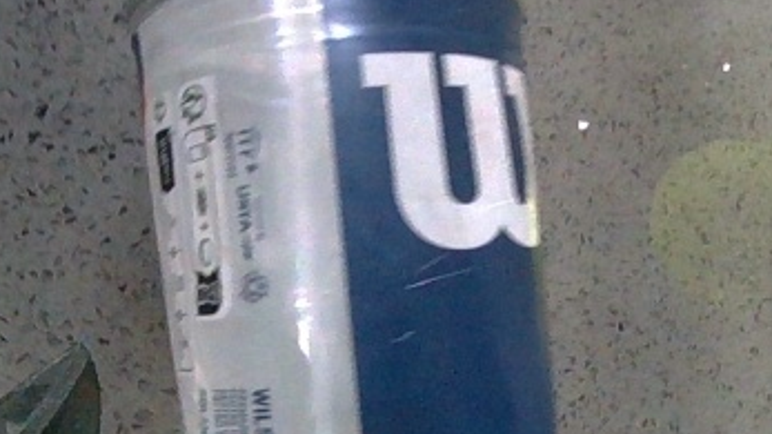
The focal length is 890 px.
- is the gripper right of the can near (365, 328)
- Yes.
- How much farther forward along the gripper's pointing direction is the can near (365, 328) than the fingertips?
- 0.016 m.
